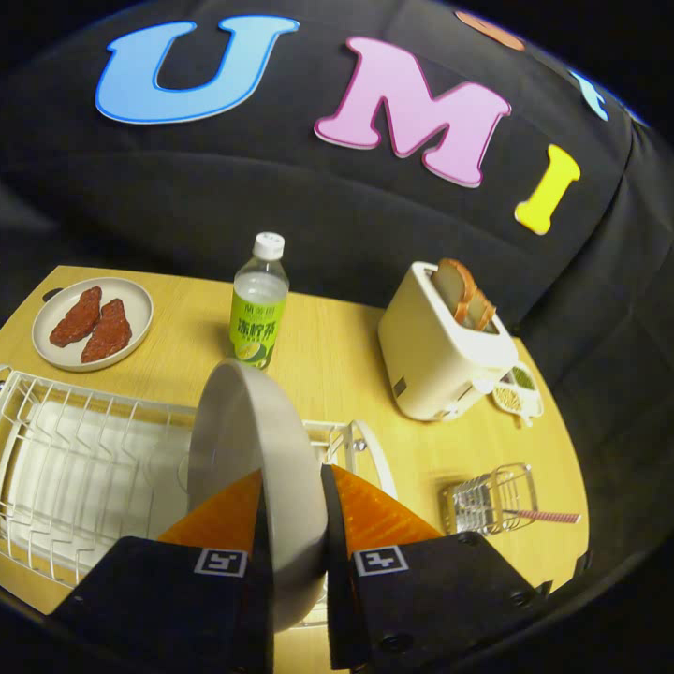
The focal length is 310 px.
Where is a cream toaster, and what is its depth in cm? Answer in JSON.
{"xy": [443, 350], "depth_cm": 33.3}
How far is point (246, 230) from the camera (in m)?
0.53
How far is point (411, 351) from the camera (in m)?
0.40
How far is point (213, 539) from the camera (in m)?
0.08
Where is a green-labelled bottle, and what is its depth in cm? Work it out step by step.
Position in the image: (260, 300)
Edge pixels: (233, 292), (284, 305)
Apparent span = sqrt((284 - 233)**2 + (305 - 292)**2) = 53 px
Physical span ~ 5.7 cm
Distance = focal length * physical span / apparent span = 310 * 5.7 / 53 = 33.3 cm
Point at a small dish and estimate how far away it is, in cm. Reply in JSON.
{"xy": [518, 390], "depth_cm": 49.3}
